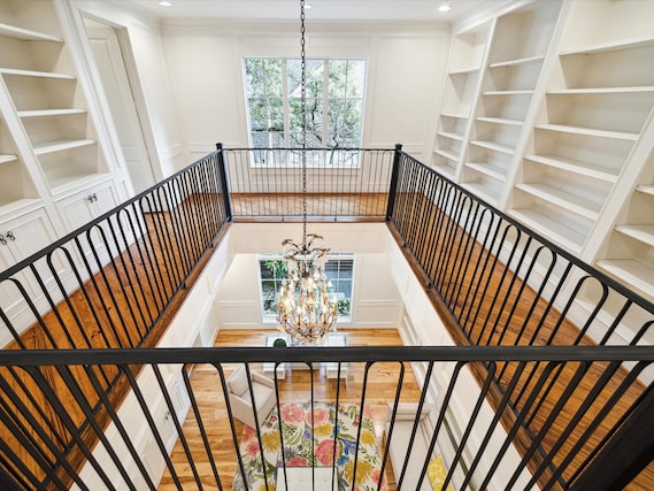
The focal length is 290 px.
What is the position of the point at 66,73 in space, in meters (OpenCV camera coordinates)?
(-2.56, -1.68, 2.73)

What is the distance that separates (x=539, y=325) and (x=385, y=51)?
461 centimetres

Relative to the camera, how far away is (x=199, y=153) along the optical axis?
513 centimetres

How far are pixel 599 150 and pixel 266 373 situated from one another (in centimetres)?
555

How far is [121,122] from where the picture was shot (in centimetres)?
399

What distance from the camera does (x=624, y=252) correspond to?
2.35m

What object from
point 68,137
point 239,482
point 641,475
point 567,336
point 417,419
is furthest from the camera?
point 239,482

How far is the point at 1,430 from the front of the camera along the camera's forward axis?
156 cm

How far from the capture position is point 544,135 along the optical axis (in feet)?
9.75

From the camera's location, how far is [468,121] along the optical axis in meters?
3.96

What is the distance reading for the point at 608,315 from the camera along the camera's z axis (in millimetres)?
2329

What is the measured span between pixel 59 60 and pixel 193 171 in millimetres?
1600

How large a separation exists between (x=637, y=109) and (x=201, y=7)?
4.65 metres

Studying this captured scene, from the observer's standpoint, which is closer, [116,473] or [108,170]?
[116,473]

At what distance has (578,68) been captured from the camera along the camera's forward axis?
2729mm

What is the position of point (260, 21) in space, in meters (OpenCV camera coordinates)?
(-1.01, -3.34, 4.33)

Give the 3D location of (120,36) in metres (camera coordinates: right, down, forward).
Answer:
(-2.58, -2.60, 3.51)

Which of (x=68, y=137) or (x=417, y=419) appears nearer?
(x=417, y=419)

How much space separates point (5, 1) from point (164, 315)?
316cm

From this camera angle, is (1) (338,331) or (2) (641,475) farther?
(1) (338,331)

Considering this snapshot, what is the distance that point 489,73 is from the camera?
367cm

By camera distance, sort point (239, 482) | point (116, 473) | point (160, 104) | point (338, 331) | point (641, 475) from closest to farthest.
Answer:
point (641, 475) → point (116, 473) → point (239, 482) → point (160, 104) → point (338, 331)

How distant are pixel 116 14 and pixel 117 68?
62cm
